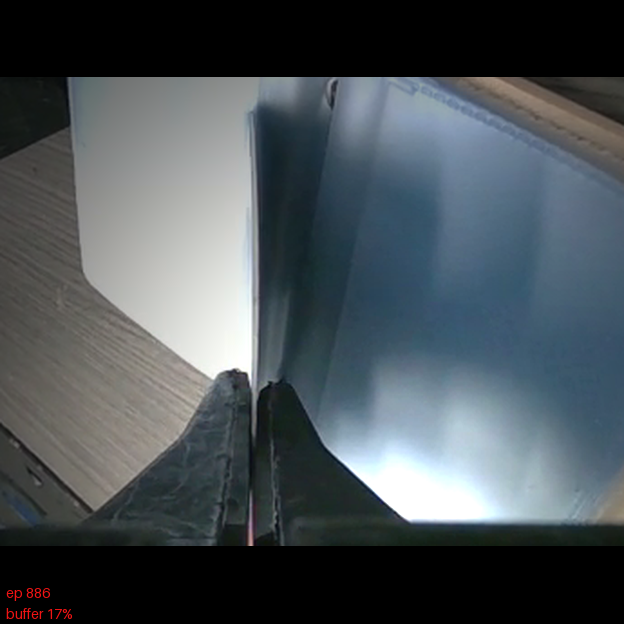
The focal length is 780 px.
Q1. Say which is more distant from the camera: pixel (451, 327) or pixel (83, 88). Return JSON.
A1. {"value": "pixel (83, 88)"}

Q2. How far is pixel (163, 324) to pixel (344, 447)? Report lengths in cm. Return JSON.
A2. {"value_cm": 6}

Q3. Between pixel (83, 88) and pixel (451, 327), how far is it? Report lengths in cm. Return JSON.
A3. {"value_cm": 10}

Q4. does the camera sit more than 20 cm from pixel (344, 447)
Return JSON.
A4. {"value": false}

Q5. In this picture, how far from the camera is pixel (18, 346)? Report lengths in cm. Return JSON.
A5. {"value_cm": 31}

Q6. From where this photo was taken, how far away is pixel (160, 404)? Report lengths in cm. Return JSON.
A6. {"value_cm": 24}

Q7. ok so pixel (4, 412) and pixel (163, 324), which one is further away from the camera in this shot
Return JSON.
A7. {"value": "pixel (4, 412)"}

